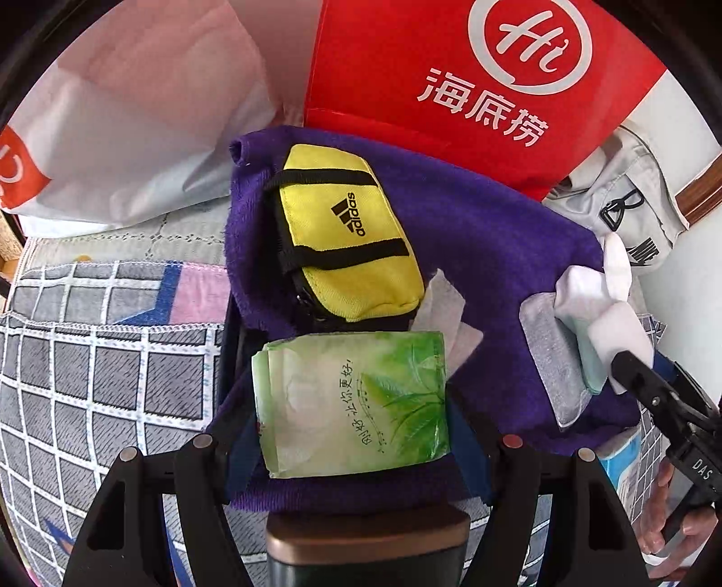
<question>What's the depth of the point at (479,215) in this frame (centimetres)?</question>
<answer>About 19.9 cm</answer>
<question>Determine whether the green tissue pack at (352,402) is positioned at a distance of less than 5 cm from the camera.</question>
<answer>No</answer>
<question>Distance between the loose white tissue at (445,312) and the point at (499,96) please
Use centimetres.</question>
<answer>About 14.3 cm</answer>
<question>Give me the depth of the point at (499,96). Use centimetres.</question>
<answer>About 11.5 cm</answer>
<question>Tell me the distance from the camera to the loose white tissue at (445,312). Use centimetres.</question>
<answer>About 13.8 cm</answer>
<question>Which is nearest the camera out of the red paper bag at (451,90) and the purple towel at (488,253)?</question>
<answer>The red paper bag</answer>
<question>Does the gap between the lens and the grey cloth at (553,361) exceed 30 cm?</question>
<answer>No</answer>
